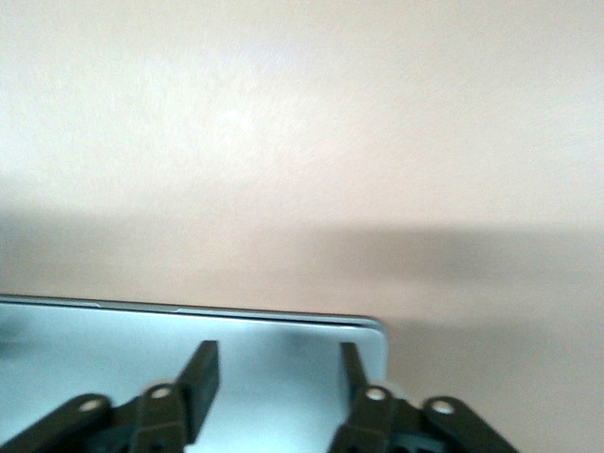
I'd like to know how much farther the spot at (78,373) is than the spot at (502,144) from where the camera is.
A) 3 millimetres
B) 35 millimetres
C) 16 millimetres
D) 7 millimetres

B)

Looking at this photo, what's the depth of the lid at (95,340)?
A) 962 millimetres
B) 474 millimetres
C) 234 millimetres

C)

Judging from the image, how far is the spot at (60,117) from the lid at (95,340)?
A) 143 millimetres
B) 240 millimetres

A)

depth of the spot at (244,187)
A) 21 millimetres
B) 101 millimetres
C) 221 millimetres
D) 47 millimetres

C)

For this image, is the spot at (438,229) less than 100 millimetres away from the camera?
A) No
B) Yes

A)

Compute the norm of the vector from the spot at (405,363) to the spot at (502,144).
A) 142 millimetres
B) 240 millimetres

A)

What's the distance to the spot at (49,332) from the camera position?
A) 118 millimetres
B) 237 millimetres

B)

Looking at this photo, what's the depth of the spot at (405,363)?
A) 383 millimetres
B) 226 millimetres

B)

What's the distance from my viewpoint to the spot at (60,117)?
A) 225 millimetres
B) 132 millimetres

A)

